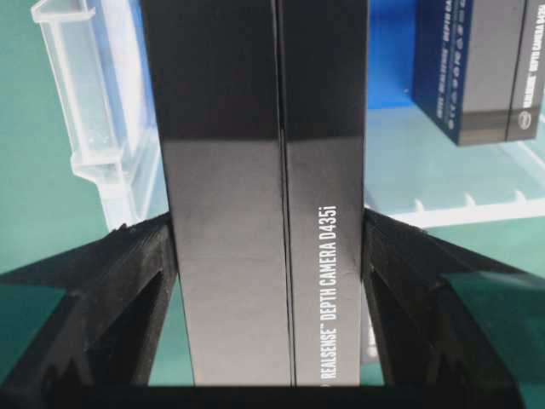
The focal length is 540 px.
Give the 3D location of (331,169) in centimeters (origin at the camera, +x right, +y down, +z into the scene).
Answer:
(1.9, -0.9, 15.2)

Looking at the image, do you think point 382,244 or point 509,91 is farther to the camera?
point 509,91

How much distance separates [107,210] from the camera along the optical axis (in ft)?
0.937

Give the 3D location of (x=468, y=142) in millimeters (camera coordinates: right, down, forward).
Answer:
(129, -36, 340)

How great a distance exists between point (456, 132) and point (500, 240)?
9.22 inches

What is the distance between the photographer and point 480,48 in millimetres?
312

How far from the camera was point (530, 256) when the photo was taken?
21.37 inches

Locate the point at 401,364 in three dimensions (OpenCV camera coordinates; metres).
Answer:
(0.033, 0.039, 0.129)

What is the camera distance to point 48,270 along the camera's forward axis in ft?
0.370

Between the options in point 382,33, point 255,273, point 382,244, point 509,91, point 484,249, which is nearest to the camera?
point 382,244

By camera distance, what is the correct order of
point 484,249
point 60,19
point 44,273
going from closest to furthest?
point 44,273
point 60,19
point 484,249

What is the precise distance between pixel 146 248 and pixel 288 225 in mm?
42

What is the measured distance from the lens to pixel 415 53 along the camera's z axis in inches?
15.73

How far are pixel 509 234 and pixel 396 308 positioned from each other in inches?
17.39

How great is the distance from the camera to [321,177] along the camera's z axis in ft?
0.501

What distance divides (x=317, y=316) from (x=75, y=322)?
9.0cm

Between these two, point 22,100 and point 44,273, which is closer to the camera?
point 44,273

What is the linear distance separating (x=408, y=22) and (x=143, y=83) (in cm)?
19.5

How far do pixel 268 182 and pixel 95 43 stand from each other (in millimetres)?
138

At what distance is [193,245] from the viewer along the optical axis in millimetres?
159

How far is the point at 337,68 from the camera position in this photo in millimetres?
141

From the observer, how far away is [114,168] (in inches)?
10.75

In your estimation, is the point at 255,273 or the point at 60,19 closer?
the point at 255,273
